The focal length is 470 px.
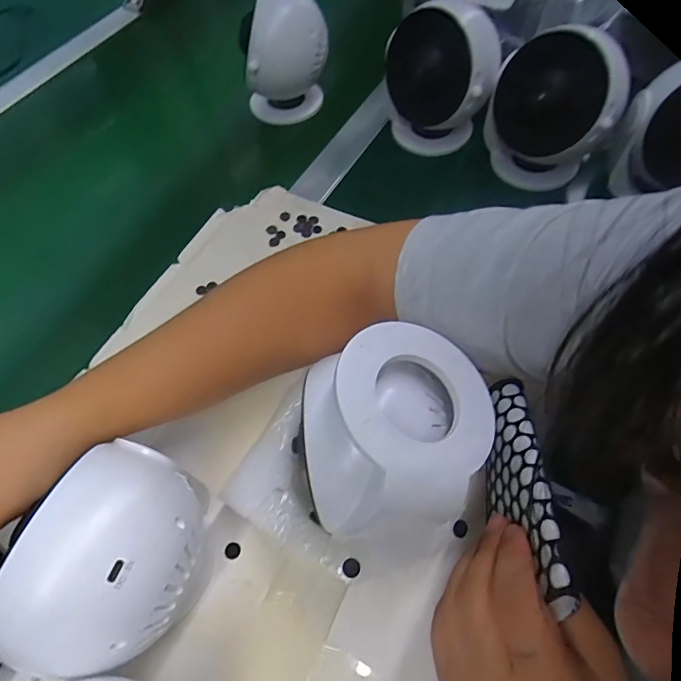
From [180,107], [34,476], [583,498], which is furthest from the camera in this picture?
[180,107]

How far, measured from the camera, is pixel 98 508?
23.4 cm

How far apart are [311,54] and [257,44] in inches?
2.19

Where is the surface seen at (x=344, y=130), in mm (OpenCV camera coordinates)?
(4, -246, 554)

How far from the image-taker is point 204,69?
3.124 ft

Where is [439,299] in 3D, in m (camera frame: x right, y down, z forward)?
(0.054, -0.022, 0.256)

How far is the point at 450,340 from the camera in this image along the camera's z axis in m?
0.26

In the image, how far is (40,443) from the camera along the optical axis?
0.25 m

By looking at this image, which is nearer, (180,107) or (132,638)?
(132,638)

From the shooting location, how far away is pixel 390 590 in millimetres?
288

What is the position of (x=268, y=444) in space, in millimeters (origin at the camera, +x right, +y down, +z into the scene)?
(-47, 68, 311)

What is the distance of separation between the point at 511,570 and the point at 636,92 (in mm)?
398

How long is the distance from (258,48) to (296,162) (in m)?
0.66

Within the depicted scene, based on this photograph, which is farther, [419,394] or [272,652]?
[272,652]

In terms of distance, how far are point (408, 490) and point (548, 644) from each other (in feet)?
0.26

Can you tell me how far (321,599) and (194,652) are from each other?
8.2 cm

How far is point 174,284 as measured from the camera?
16.59 inches

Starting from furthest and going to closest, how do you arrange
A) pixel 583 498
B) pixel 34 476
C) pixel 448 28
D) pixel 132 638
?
1. pixel 448 28
2. pixel 583 498
3. pixel 34 476
4. pixel 132 638

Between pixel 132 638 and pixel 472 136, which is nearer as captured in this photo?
pixel 132 638

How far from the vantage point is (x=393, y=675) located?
0.27 metres

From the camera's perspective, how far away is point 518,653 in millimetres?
185

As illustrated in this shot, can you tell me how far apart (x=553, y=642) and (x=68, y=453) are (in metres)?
0.24

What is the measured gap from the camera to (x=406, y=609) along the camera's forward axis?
28.4 centimetres
